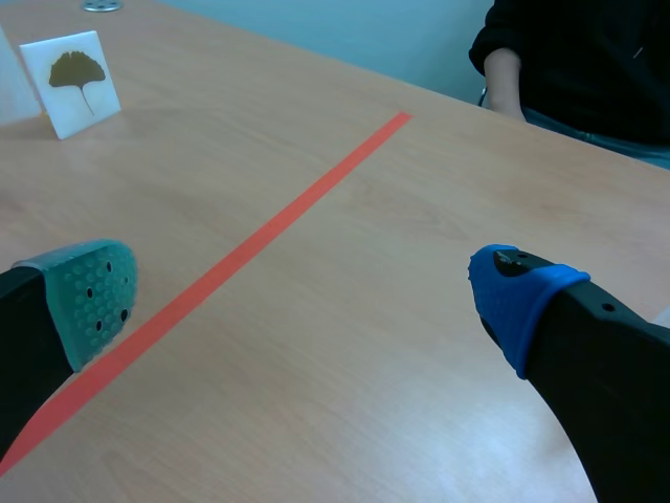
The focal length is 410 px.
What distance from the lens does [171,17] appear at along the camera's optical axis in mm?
784

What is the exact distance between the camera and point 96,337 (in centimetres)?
9.8

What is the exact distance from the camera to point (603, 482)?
72 mm

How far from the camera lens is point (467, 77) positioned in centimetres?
107.4

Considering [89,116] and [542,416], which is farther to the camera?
[89,116]

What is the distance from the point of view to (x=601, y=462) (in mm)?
72

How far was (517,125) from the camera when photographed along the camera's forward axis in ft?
1.866

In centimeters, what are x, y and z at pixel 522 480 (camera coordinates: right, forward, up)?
(11.6, 25.9, -14.8)

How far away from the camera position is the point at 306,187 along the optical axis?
449mm

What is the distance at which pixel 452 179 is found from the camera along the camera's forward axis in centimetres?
47.3

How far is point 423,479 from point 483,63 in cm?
76.4

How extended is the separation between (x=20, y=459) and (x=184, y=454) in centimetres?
9.9

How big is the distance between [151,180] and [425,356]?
0.338 m

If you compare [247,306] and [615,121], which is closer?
[247,306]

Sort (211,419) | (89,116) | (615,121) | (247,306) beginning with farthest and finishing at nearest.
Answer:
(615,121)
(89,116)
(247,306)
(211,419)

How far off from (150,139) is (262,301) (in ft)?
0.942

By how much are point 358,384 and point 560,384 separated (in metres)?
0.230

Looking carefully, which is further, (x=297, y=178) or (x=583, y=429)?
(x=297, y=178)

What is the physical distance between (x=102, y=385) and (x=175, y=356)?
51 millimetres

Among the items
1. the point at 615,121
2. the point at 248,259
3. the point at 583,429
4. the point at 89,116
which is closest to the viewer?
the point at 583,429

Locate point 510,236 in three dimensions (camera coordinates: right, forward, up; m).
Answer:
(0.170, 0.413, 0.013)

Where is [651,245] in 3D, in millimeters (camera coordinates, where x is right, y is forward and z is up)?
(320, 417, 4)

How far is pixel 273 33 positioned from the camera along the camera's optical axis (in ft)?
3.359
